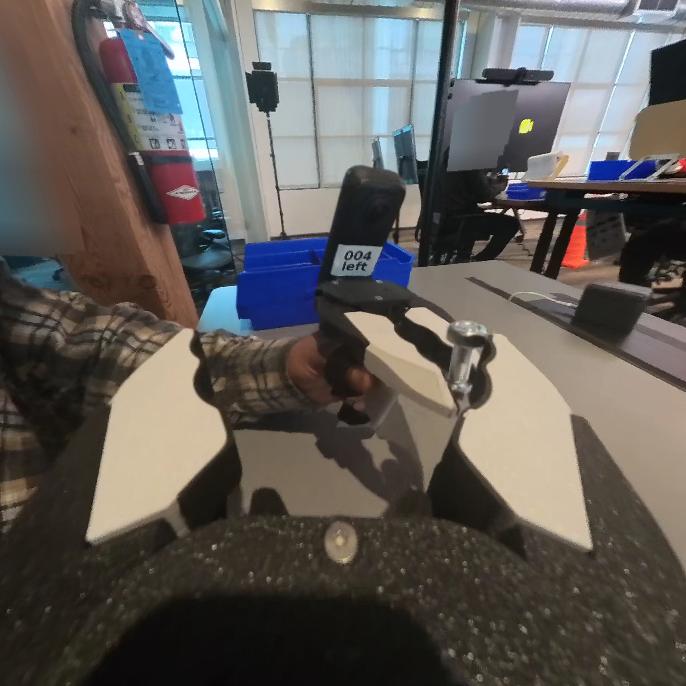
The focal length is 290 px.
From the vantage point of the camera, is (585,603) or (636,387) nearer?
(585,603)

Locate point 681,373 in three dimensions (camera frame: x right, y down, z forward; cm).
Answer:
(41.4, 3.8, 35.2)

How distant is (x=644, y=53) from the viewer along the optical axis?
15.400 feet

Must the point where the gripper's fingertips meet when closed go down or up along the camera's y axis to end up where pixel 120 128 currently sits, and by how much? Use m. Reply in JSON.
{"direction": "up", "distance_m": 0.387}

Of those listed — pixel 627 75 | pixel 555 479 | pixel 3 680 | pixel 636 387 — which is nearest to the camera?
pixel 3 680

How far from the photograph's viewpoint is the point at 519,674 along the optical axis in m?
0.04

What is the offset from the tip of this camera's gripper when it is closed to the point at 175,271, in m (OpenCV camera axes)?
(-0.433, -0.177, 0.601)

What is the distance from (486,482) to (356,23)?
583.5 cm

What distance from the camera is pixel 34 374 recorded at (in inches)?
10.89

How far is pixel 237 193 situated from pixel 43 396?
15.341ft

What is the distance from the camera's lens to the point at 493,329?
0.46 meters

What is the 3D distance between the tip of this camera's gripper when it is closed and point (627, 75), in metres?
8.05

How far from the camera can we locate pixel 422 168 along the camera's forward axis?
7.727 ft

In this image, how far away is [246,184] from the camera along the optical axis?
413.8 centimetres

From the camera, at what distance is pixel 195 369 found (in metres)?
0.09

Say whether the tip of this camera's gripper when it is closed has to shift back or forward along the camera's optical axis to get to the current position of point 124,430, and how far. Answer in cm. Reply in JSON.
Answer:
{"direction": "back", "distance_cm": 7.1}

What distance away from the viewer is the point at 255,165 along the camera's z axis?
4.06 metres

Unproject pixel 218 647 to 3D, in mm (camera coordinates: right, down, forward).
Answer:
(-17, 41, 38)

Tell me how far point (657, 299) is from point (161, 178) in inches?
116.62

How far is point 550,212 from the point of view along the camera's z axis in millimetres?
2196

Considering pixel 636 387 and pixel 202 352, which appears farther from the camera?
pixel 636 387

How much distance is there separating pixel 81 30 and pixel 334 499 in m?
0.77

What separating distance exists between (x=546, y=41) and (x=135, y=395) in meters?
6.96

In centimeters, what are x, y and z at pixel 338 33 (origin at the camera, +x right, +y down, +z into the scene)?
(-6.1, -422.5, 393.2)

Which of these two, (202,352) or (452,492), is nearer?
(452,492)

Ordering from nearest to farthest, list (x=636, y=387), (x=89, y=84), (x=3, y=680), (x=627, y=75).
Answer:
(x=3, y=680) < (x=636, y=387) < (x=89, y=84) < (x=627, y=75)

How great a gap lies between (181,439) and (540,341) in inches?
19.27
